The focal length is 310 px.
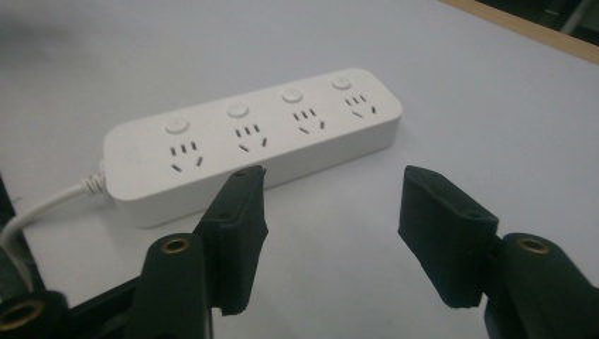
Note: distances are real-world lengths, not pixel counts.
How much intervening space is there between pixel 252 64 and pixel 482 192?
0.777ft

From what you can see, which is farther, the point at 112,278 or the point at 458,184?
the point at 458,184

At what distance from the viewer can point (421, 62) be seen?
32.7 cm

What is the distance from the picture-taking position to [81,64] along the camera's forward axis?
0.992ft

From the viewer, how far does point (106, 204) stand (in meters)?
0.203

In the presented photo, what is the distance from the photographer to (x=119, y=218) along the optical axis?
0.197 m

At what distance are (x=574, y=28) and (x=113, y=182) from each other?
1851 millimetres

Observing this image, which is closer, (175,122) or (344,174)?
(175,122)

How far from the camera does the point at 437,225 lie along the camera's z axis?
0.081m

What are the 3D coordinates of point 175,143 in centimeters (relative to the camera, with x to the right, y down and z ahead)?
(-7.9, -1.7, 19.7)

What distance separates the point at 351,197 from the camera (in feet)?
0.705

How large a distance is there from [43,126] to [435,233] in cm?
29.9

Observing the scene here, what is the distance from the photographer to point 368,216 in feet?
0.673

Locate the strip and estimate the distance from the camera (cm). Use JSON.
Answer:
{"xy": [254, 139], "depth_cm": 20.1}

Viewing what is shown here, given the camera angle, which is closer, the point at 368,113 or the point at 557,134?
the point at 368,113

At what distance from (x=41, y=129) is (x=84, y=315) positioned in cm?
25.4

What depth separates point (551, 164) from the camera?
0.243m

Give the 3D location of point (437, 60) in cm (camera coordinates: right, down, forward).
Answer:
(15.0, -11.9, 33.2)
